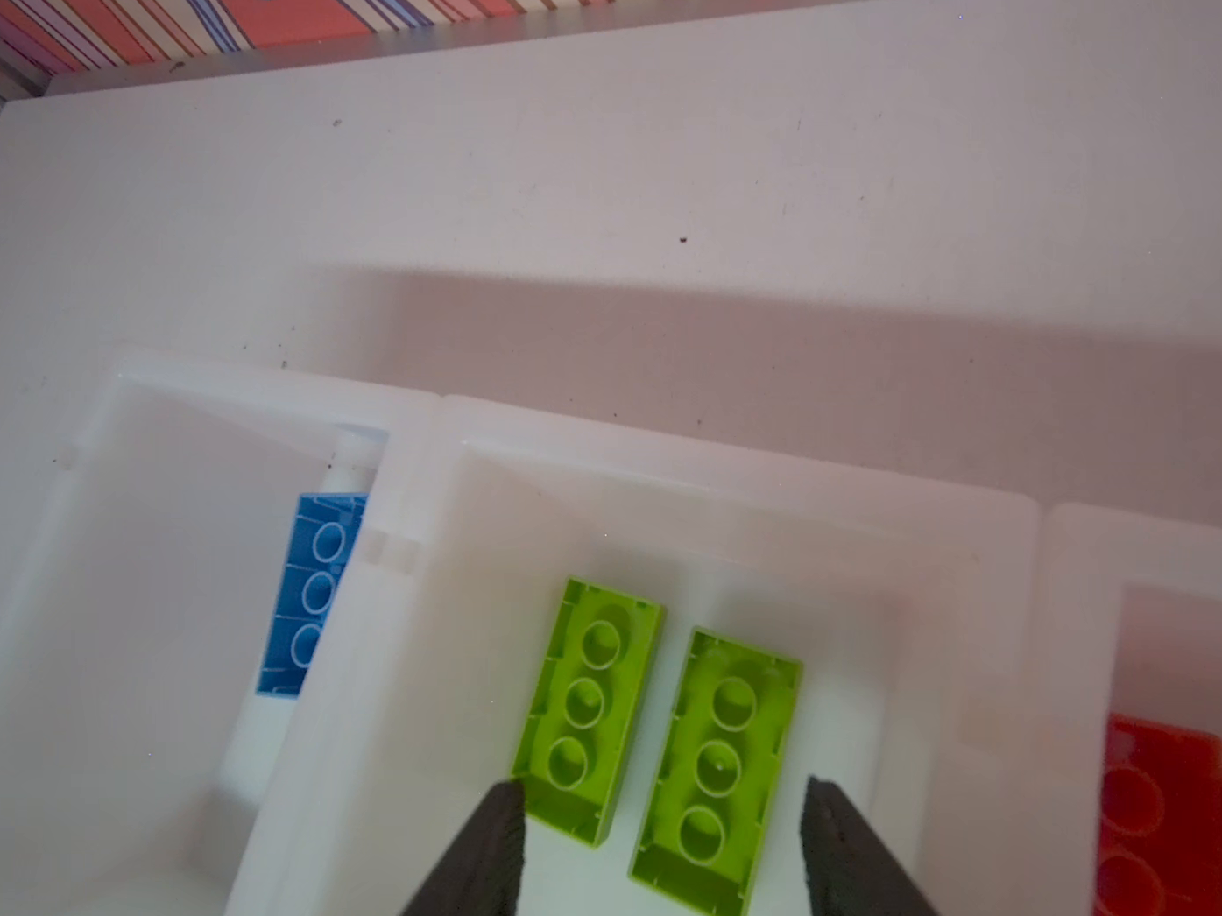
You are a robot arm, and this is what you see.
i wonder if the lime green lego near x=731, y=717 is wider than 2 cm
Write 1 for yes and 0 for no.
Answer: 1
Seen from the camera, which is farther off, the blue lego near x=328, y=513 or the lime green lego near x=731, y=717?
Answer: The blue lego.
